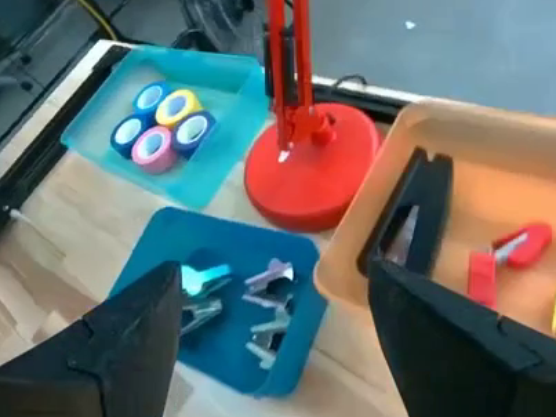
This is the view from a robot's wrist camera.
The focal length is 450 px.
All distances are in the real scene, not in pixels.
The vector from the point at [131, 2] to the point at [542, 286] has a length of 3155 mm.
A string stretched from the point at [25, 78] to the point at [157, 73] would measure 3077 mm.
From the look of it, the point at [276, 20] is 345 mm from the camera.
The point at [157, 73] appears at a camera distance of 661 mm.
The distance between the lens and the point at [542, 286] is 338 mm.
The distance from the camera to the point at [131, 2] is 2890 mm.
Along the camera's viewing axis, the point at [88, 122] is 619 mm out.
